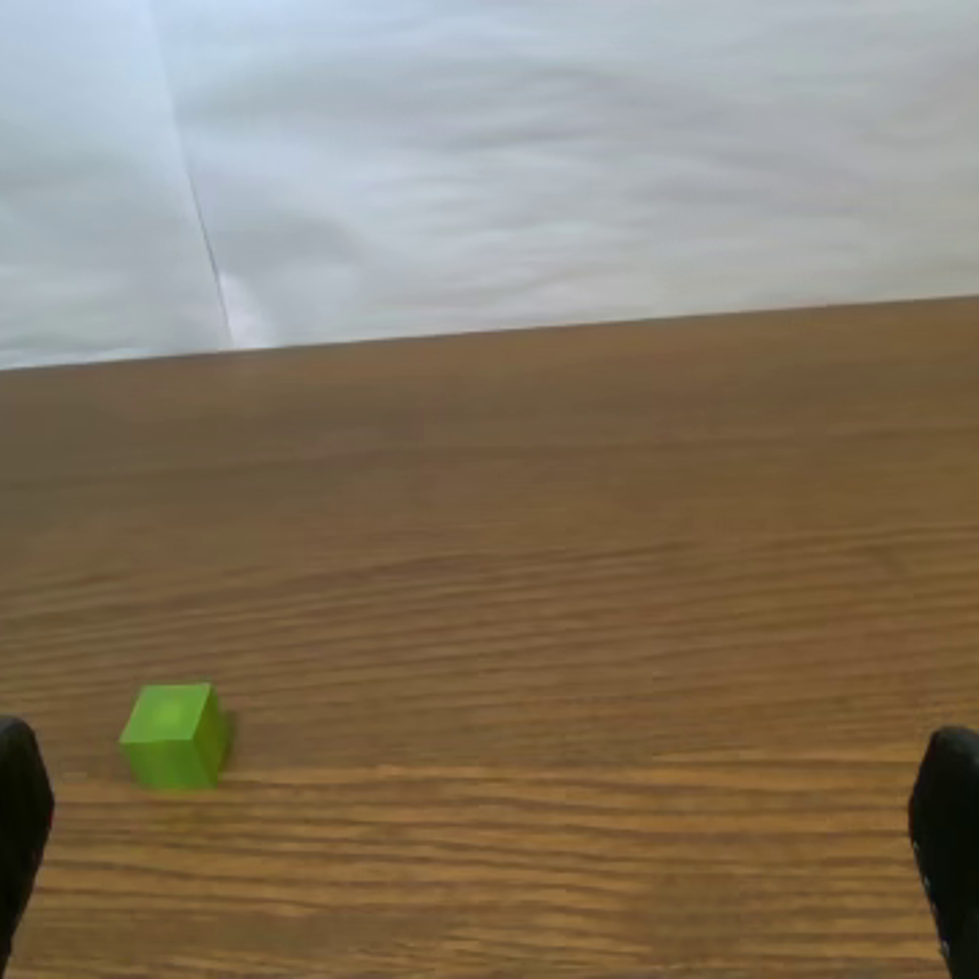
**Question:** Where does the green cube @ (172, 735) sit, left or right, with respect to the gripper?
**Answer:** For the green cube @ (172, 735), it's left.

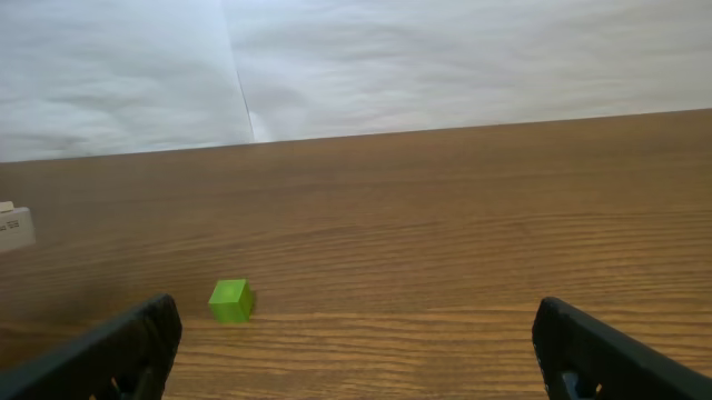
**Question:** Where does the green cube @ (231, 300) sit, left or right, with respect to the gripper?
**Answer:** For the green cube @ (231, 300), it's left.

